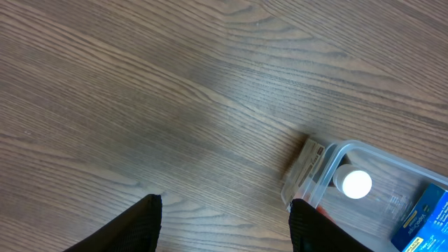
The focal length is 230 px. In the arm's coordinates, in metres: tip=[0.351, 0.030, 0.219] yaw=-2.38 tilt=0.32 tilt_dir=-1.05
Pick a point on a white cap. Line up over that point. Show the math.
White cap: at (352, 180)
Spot straight below the gripper: (211, 127)
Error right in the image ≈ 0.133 m
Error up in the image ≈ -0.036 m
Image right, in the arm's axes = (cos(yaw), sin(yaw)) = (cos(-2.38), sin(-2.38)) = (-0.724, -0.690)
Image up, in the arm's axes = (-sin(yaw), cos(yaw)) = (0.690, -0.724)
Move = error right · image right + error up · image up = 0.133 · (-0.724, -0.690) + (-0.036) · (0.690, -0.724) = (-0.121, -0.066) m
Target = tip + move = (0.351, 0.030) + (-0.121, -0.066) = (0.230, -0.036) m
Length of the move = √((-0.121)² + (-0.066)²) = 0.138 m
Lined up already (within 0.02 m)? 0.138 ≥ 0.02, so no
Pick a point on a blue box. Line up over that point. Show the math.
Blue box: at (421, 235)
Spot straight below the gripper: (211, 127)
Error right in the image ≈ 0.301 m
Error up in the image ≈ -0.155 m
Image right, in the arm's axes = (cos(yaw), sin(yaw)) = (cos(-2.38), sin(-2.38)) = (-0.724, -0.690)
Image up, in the arm's axes = (-sin(yaw), cos(yaw)) = (0.690, -0.724)
Move = error right · image right + error up · image up = 0.301 · (-0.724, -0.690) + (-0.155) · (0.690, -0.724) = (-0.325, -0.095) m
Target = tip + move = (0.351, 0.030) + (-0.325, -0.095) = (0.026, -0.065) m
Length of the move = √((-0.325)² + (-0.095)²) = 0.339 m
Lined up already (within 0.02 m)? 0.339 ≥ 0.02, so no
